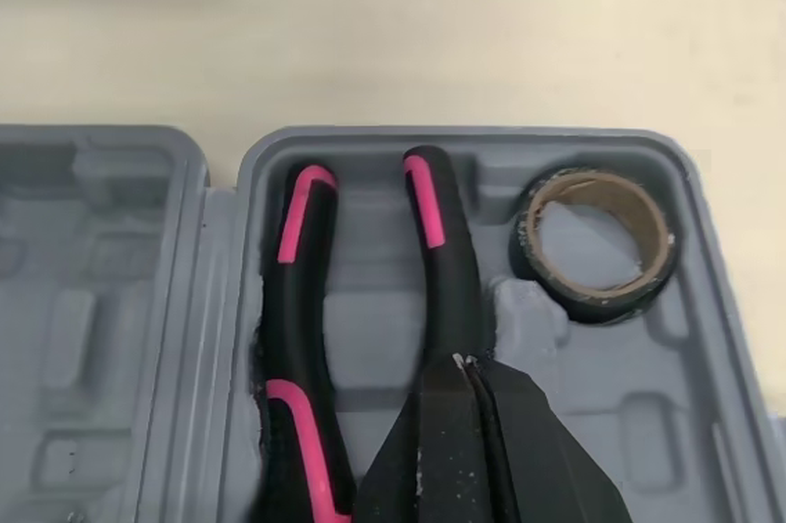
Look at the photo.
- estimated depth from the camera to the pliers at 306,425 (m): 0.110
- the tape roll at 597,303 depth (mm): 130
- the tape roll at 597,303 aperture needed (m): 0.042
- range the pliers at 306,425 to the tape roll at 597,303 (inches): 2.9
